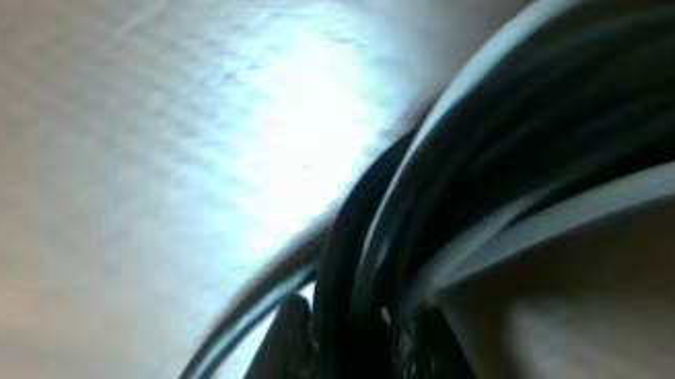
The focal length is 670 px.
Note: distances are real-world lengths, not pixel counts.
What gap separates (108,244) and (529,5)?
7.7 centimetres

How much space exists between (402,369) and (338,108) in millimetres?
35

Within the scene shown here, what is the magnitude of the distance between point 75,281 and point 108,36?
0.046 meters

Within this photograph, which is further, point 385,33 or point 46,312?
point 46,312

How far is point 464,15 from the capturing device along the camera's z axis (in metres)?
0.081

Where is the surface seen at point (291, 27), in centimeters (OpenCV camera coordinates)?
(-0.6, -2.2, 8.8)

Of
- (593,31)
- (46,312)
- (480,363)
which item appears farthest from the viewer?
(46,312)

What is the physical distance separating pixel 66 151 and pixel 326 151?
4.4 cm

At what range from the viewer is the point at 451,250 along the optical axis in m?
0.089

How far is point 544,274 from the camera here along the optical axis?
0.089 meters

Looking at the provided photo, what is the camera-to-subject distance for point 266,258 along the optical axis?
0.343ft

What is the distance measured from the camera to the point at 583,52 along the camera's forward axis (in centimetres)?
7.6

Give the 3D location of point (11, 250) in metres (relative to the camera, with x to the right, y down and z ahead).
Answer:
(-0.058, 0.011, 0.120)

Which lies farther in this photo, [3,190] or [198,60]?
[3,190]

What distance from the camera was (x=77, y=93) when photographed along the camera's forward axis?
10.2cm

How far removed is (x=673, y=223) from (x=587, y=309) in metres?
0.016

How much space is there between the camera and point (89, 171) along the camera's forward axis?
108 mm

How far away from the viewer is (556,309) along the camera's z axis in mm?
91

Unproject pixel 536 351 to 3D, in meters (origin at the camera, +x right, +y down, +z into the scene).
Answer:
(0.027, 0.022, 0.094)

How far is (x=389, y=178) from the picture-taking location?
0.296 ft

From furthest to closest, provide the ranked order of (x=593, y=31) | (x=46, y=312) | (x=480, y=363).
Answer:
1. (x=46, y=312)
2. (x=480, y=363)
3. (x=593, y=31)

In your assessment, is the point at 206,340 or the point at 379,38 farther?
the point at 206,340

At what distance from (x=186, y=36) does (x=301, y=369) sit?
0.048m
